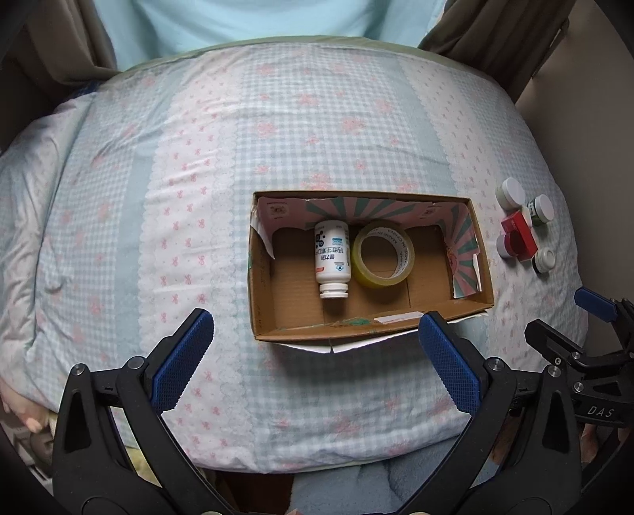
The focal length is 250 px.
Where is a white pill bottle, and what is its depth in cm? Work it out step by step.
Location: (332, 257)
Endpoints: (330, 219), (334, 299)
Size in the image = sqrt((334 - 330)^2 + (299 - 219)^2) = 80 px
True size ≈ 10.9 cm
Depth = focal length * true size / size in the image = 250 * 10.9 / 80 = 34.1 cm
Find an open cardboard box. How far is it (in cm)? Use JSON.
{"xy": [396, 323], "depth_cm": 26.9}
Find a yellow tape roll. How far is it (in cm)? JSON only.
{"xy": [382, 253], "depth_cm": 38.2}
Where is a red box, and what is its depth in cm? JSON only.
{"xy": [520, 237], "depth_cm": 38.1}
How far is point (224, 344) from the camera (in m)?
0.32
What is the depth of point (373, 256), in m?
0.38
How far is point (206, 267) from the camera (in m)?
0.35
